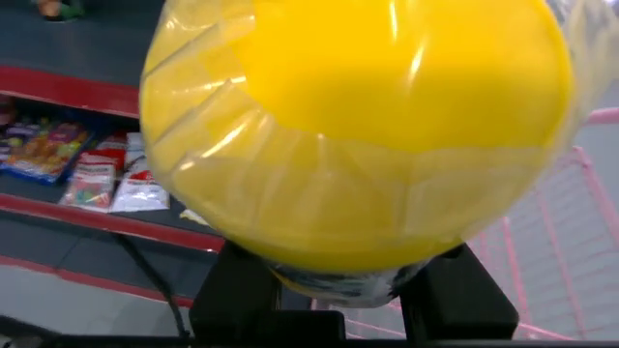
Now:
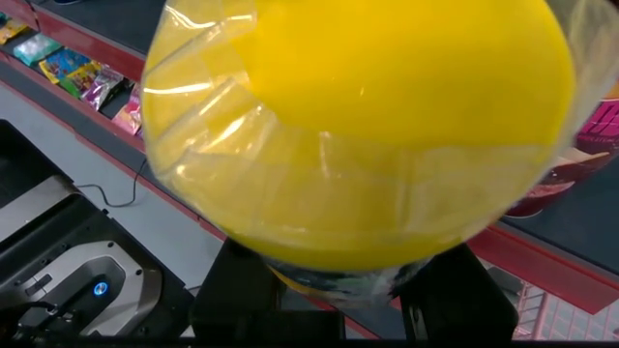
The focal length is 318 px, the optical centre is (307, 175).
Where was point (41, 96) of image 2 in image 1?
out of view
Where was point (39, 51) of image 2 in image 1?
out of view
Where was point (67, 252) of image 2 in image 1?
out of view
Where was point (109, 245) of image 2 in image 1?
out of view
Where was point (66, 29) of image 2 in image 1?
out of view
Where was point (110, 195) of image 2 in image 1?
out of view
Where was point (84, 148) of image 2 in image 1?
out of view
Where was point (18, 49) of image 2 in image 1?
out of view
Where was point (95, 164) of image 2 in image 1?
out of view
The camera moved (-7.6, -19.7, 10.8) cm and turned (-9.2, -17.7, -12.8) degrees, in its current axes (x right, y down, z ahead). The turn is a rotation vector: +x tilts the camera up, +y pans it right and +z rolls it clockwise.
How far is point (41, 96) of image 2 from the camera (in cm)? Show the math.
Match in image 1: out of view, so can't triangulate
Depth by eye ≈ 155.5 cm
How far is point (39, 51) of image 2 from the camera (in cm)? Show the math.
Match in image 1: out of view, so can't triangulate
Depth by eye ≈ 109.7 cm
